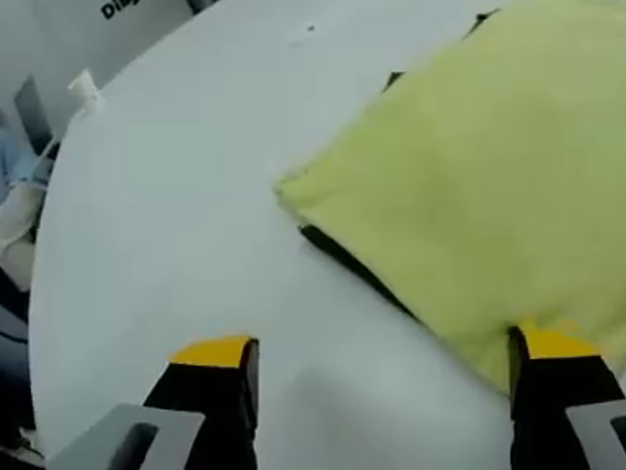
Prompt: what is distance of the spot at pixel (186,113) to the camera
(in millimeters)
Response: around 358 millimeters

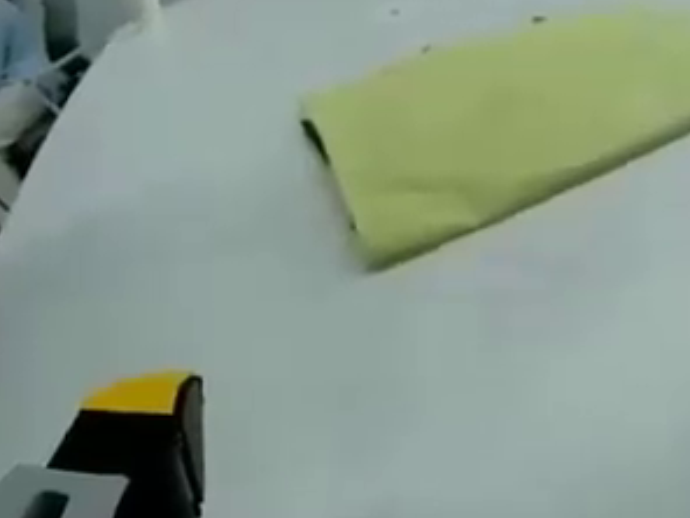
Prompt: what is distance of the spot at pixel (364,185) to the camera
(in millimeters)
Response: around 285 millimeters

